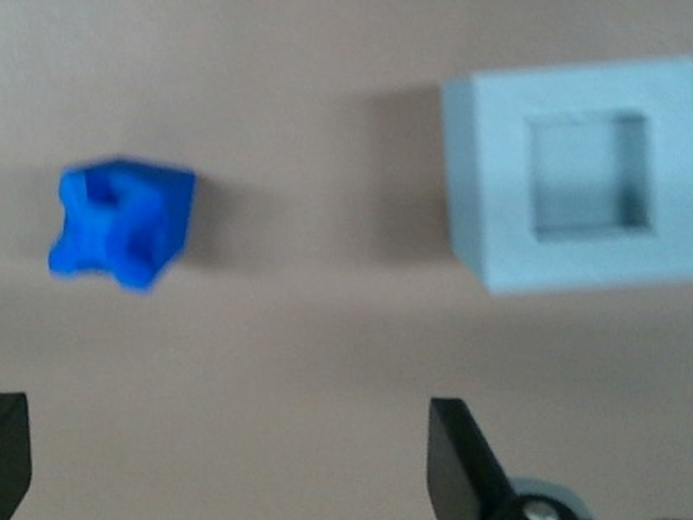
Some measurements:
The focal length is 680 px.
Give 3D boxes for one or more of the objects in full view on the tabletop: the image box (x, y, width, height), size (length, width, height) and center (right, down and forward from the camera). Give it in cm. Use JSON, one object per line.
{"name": "blue plastic star block", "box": [50, 157, 146, 135], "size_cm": [4.8, 4.8, 8.7], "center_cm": [-10.1, -2.2, 31.7]}

